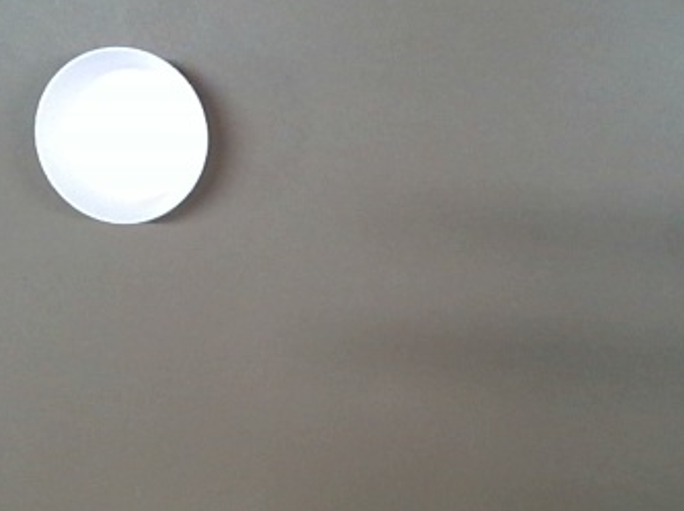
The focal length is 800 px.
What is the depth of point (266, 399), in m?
0.631
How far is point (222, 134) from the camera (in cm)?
58.9
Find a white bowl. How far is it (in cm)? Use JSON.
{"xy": [122, 120], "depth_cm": 58.6}
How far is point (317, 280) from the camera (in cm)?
60.9
